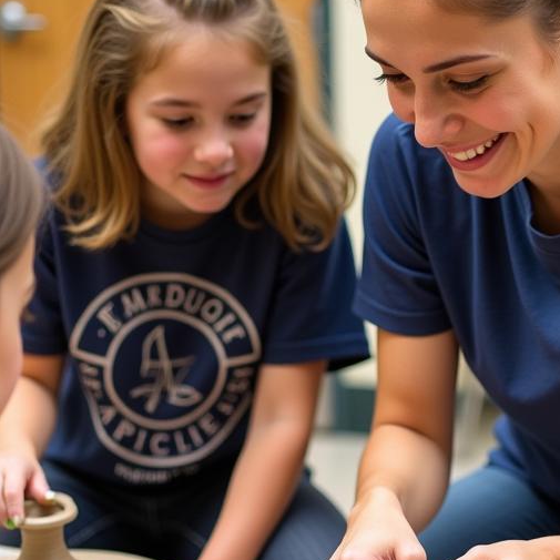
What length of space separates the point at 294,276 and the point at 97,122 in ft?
1.14

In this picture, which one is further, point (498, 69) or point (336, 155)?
point (336, 155)

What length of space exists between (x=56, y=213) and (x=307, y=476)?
21.5 inches

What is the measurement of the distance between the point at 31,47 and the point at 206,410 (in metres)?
2.99

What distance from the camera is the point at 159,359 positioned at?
2052mm

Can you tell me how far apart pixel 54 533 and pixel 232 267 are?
58cm

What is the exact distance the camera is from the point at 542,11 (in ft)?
4.83

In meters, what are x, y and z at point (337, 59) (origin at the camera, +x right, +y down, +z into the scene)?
(0.17, -0.64, 4.19)

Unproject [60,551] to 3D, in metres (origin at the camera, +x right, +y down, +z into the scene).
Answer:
(-0.24, 0.30, 1.60)

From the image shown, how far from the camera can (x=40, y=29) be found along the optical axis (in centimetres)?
478

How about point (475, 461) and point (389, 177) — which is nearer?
point (389, 177)

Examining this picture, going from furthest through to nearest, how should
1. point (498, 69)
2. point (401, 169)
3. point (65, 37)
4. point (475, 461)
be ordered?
point (65, 37) > point (475, 461) > point (401, 169) > point (498, 69)

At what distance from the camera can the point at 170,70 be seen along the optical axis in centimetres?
194

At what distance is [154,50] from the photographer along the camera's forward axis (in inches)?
76.7

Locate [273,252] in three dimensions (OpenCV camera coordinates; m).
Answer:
(-0.01, -0.04, 2.04)

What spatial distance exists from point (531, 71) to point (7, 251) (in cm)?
64

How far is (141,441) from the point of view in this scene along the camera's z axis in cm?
206

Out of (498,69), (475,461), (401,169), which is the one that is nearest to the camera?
(498,69)

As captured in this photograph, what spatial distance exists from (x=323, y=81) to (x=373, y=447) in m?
2.59

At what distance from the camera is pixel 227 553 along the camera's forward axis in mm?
1857

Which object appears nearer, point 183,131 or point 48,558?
point 48,558

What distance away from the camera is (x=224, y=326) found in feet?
6.69

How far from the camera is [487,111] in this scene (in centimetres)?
148
